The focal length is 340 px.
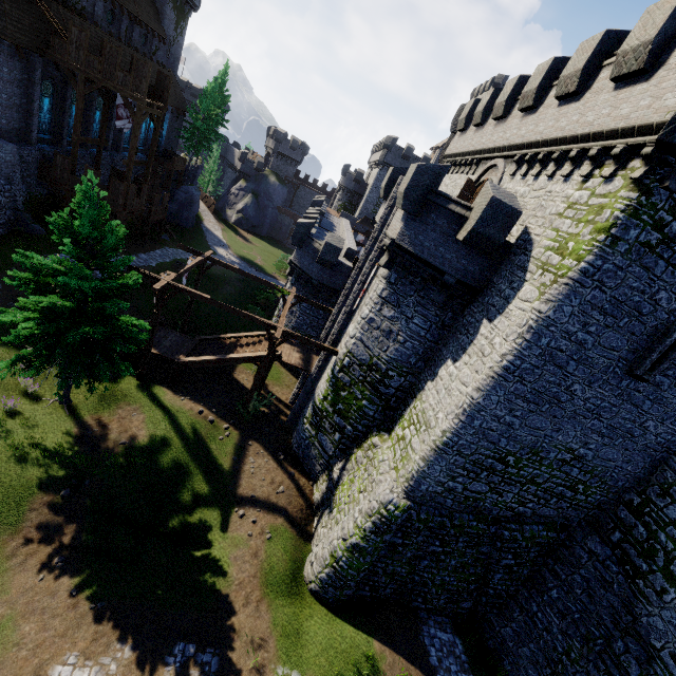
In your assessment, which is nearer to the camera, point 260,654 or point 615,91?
point 615,91

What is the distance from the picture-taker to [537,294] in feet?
35.6

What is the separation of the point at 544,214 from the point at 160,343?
831 inches

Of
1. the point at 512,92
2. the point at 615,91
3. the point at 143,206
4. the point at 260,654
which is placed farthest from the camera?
the point at 143,206

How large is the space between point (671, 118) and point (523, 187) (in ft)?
20.3

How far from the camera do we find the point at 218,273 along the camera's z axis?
38531 millimetres

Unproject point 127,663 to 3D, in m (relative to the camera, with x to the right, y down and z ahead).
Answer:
(-6.65, 10.28, 10.66)

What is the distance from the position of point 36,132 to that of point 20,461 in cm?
2406

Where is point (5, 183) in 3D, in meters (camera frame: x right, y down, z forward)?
(-22.24, -10.36, 22.62)

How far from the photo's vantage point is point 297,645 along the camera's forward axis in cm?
1266

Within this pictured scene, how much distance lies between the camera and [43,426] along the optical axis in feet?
50.8

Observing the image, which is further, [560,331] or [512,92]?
[512,92]

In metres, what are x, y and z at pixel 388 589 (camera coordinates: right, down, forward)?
(2.20, 11.04, 14.81)

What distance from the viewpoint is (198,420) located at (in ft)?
61.8

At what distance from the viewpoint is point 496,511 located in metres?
14.2

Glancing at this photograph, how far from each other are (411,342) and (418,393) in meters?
2.36

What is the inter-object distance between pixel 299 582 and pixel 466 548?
24.2ft

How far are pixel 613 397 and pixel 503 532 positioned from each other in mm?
7074

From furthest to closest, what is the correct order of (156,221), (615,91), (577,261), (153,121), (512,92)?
1. (156,221)
2. (153,121)
3. (512,92)
4. (615,91)
5. (577,261)

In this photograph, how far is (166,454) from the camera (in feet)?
54.3

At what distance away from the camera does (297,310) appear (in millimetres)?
28031

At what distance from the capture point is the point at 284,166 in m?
64.4

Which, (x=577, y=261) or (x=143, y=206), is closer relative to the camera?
(x=577, y=261)
